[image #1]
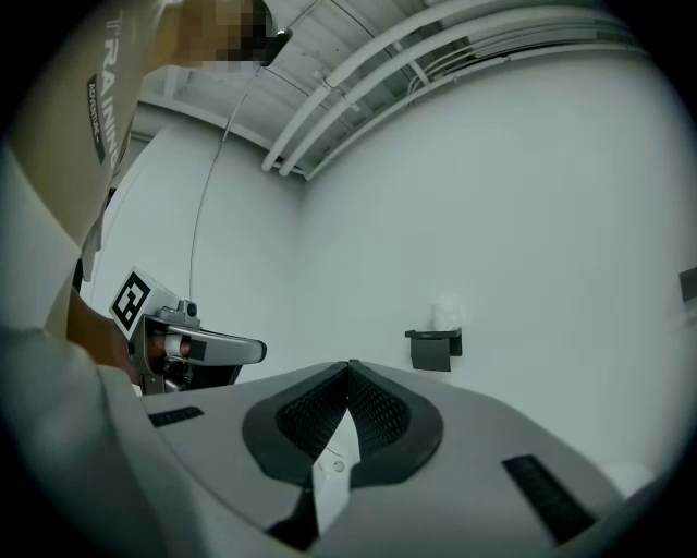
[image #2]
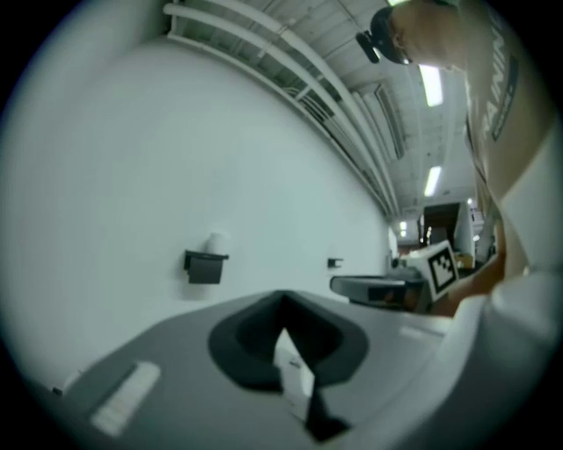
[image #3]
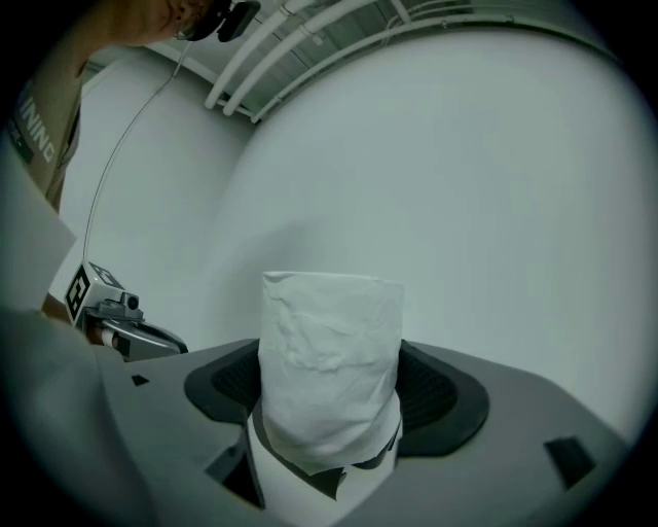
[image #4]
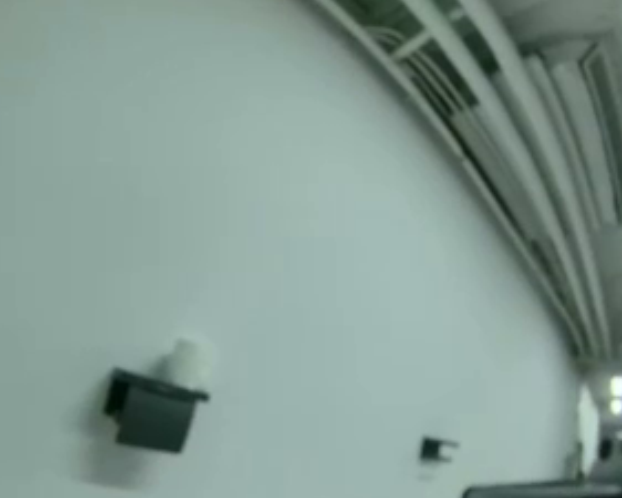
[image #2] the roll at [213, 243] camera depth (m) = 0.512
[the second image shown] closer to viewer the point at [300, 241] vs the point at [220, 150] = point at [220, 150]
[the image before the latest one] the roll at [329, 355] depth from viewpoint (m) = 0.058
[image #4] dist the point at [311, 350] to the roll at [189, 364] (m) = 0.388
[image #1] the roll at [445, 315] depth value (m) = 0.455
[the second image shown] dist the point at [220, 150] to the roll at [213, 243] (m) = 0.501
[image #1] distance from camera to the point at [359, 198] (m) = 0.980
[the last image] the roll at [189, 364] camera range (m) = 0.579
